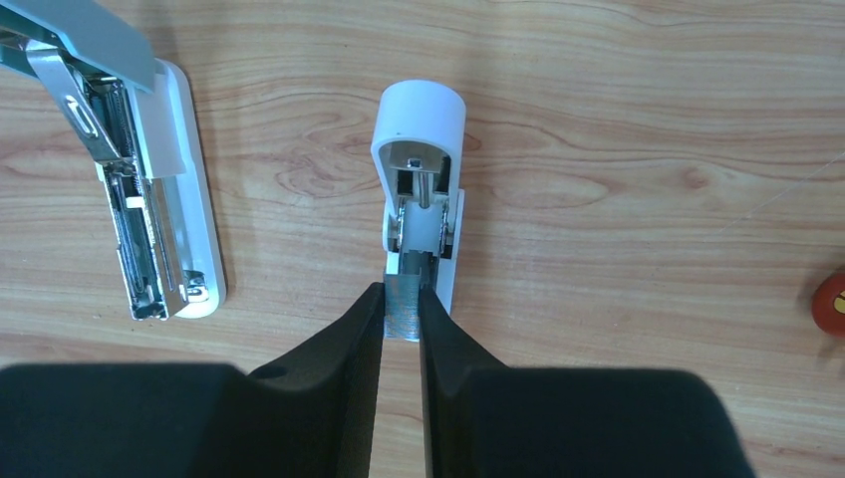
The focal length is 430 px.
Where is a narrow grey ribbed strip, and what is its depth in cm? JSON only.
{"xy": [403, 311], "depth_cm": 14.9}
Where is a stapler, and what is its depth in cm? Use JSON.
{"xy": [139, 229], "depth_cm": 15.7}
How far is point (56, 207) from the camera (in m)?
0.189
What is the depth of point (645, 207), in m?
0.163
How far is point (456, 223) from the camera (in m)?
0.147
